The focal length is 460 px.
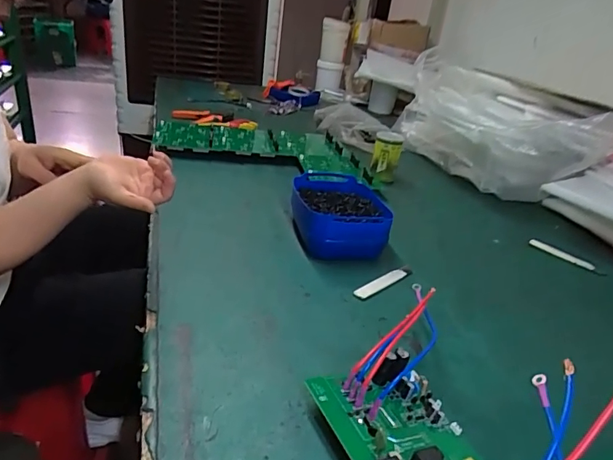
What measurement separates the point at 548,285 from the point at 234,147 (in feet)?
2.456

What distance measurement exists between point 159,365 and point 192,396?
0.057 m

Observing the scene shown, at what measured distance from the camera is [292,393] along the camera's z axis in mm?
503

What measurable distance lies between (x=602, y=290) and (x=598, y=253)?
14.0cm

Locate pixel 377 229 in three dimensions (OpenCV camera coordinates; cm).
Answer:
(11.6, -0.1, 75.4)

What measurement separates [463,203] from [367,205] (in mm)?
366

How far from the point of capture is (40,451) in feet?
2.660

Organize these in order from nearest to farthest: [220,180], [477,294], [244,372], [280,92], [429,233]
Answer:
1. [244,372]
2. [477,294]
3. [429,233]
4. [220,180]
5. [280,92]

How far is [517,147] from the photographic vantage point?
0.967 meters

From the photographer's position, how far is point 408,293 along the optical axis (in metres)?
0.684

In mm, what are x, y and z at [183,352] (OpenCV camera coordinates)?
(-144, 143, 541)

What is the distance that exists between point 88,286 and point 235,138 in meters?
0.565

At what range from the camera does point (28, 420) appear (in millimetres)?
798

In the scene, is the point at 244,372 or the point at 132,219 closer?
the point at 244,372

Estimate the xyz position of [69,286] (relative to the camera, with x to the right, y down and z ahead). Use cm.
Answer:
(-38.9, 9.3, 76.1)

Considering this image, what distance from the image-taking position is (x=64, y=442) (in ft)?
2.746

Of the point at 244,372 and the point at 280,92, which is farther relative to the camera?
the point at 280,92

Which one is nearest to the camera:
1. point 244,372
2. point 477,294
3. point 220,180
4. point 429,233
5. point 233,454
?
point 233,454

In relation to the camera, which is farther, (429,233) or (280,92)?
(280,92)

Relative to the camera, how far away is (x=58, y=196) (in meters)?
0.615

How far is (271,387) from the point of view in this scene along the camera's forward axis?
0.512m

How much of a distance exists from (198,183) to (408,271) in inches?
19.77

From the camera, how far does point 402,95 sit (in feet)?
5.531
